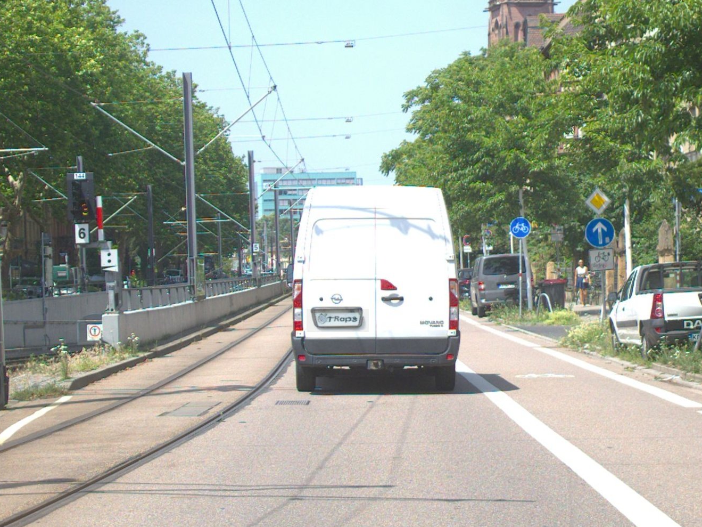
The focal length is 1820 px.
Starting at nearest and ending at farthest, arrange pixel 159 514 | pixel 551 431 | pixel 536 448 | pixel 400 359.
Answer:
pixel 159 514
pixel 536 448
pixel 551 431
pixel 400 359

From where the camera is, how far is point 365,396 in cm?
2228

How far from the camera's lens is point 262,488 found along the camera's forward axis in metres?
12.7

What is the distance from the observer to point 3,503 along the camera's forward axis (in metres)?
12.0

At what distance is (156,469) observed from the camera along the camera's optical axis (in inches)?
541

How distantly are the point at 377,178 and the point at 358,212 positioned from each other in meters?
0.98

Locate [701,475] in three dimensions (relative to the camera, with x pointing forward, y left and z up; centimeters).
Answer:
(1340, -258, -155)

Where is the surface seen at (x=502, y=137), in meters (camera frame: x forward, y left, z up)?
(52.82, -4.38, 3.64)

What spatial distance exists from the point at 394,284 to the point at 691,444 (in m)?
6.11

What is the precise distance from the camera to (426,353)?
21200 millimetres

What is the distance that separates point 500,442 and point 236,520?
18.4 feet

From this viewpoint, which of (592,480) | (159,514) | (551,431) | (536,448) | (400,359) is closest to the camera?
(159,514)

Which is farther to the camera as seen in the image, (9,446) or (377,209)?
(377,209)

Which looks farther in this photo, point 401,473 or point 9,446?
point 9,446

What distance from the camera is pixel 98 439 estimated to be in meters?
16.9

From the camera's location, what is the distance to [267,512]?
11.3 metres

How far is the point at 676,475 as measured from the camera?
1341cm

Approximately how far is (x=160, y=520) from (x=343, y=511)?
45.5 inches

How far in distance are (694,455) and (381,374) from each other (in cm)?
718

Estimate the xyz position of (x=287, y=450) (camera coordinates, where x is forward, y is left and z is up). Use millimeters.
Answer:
(15462, 541, -1567)

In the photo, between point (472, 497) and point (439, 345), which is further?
point (439, 345)

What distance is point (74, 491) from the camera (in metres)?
12.5

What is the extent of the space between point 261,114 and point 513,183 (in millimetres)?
8852
